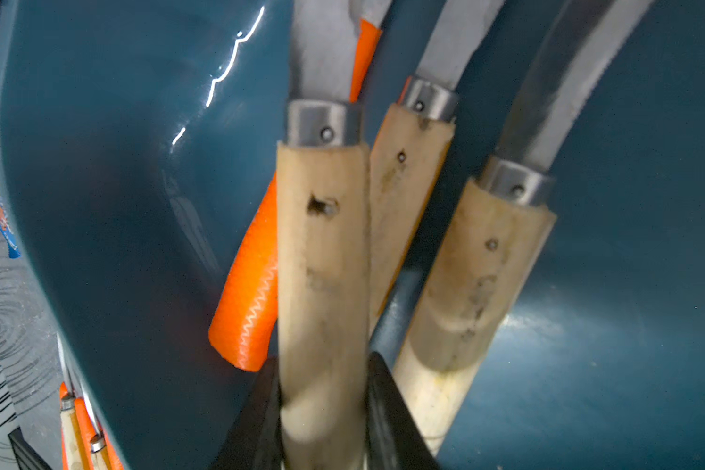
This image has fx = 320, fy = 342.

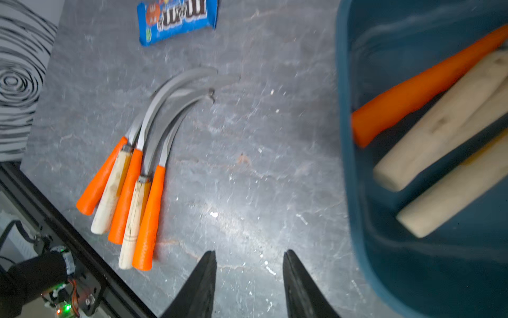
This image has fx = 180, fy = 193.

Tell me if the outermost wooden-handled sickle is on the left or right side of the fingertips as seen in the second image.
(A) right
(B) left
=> B
